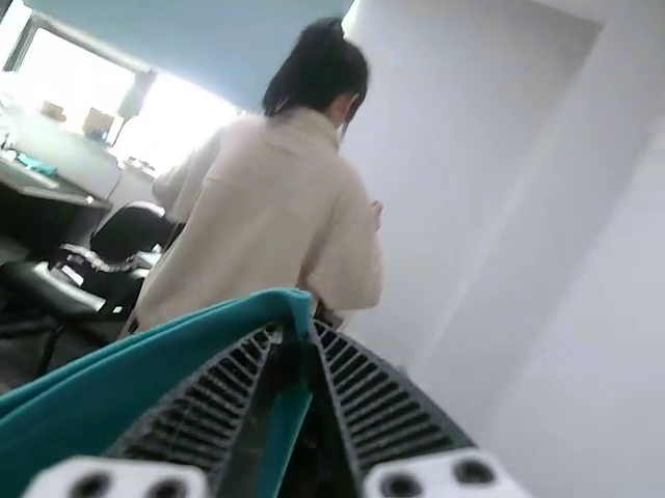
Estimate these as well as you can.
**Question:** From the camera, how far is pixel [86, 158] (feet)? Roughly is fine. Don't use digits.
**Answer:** eight feet

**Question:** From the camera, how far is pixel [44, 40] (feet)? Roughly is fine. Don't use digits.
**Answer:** eight feet

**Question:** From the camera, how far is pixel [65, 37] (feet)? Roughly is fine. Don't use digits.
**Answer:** eight feet

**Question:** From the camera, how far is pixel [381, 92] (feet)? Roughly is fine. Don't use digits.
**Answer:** six feet

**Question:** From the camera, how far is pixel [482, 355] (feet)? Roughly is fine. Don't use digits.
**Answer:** five feet

